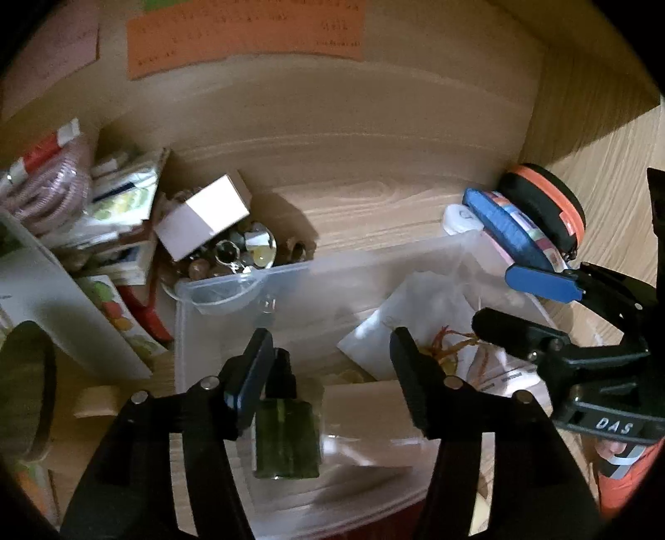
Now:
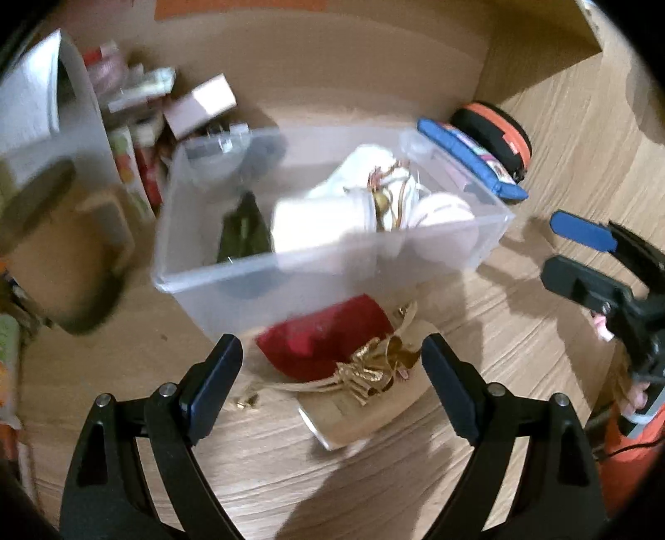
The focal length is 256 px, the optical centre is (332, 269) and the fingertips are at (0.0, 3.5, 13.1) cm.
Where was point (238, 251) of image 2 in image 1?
[279, 448]
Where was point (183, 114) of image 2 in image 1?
[181, 234]
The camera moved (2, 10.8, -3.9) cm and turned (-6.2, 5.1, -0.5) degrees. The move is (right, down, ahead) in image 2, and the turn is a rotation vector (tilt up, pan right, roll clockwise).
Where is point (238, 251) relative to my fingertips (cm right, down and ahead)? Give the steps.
Same point in image 1: (279, 448)
Lens distortion: too large to triangulate
Estimated depth ≈ 15.7 cm
Right of the camera ≈ -6.0 cm
Down from the camera ≈ -1.2 cm
From the fingertips = (right, down, depth) − fingertips = (-6.0, -1.2, 15.7) − (0.0, 3.5, 13.1) = (-6.0, -4.7, 2.6) cm
Between the fingers? no
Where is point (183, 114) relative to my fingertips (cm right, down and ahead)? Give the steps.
Same point in image 1: (181, 234)
Lens distortion: too large to triangulate
Estimated depth ≈ 18.9 cm
Right of the camera ≈ -14.9 cm
Down from the camera ≈ -15.5 cm
From the fingertips = (right, down, depth) − fingertips = (-14.9, -15.5, 18.9) − (0.0, 3.5, 13.1) = (-14.9, -19.0, 5.8) cm
Between the fingers? no
